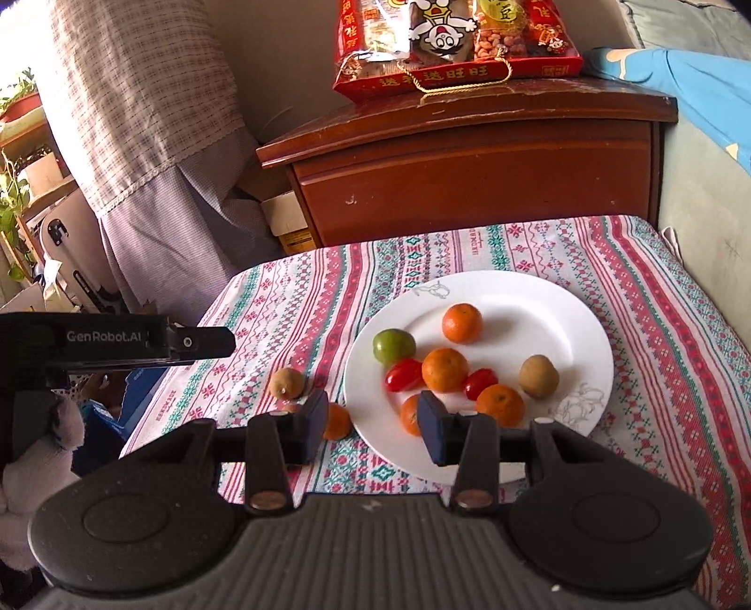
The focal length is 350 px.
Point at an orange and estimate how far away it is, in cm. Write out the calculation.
Position in the image: (444, 367)
Edges: (422, 370), (468, 370)
Size in pixels = 468 - 422 = 46 px
Real size ≈ 3.3 cm
Depth = focal length * real size / size in pixels = 350 * 3.3 / 46 = 25.1 cm
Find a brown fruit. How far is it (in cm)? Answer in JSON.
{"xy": [538, 376], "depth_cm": 20.6}
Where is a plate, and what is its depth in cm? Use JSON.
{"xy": [530, 316], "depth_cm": 27.7}
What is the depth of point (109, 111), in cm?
39.0
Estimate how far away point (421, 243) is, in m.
0.395
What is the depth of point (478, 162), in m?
0.343
